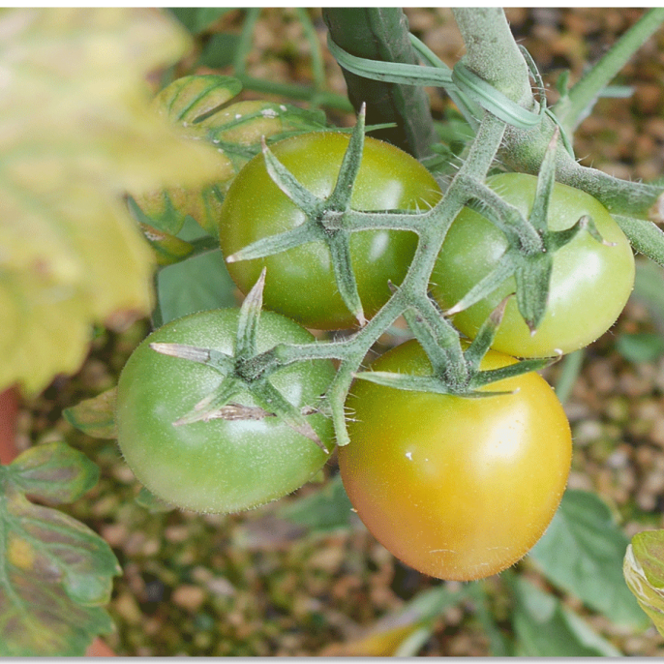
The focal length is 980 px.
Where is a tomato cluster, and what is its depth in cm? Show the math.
Position in the image: (398, 437)
Endpoints: (120, 398), (612, 322)
Span in pixels = sqrt((612 - 120)^2 + (398 - 322)^2) = 498 px
Real span: about 12.5 cm
Distance from the camera = focal length * real span / span in pixels = 980 * 12.5 / 498 = 24.6 cm
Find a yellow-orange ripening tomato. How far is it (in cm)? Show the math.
Position in the image: (455, 467)
Endpoints: (338, 448), (562, 492)
Span in pixels = sqrt((562 - 338)^2 + (492 - 448)^2) = 228 px
Real span: about 5.7 cm
Distance from the camera = focal length * real span / span in pixels = 980 * 5.7 / 228 = 24.5 cm
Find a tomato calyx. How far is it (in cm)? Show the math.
Position in the image: (319, 219)
Endpoints: (359, 326), (363, 105)
Span in pixels = sqrt((363 - 359)^2 + (326 - 105)^2) = 221 px
Real span: about 5.2 cm
Distance from the camera = focal length * real span / span in pixels = 980 * 5.2 / 221 = 23.1 cm
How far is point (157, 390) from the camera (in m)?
0.245
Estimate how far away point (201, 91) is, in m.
0.300
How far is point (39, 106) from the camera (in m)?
0.146
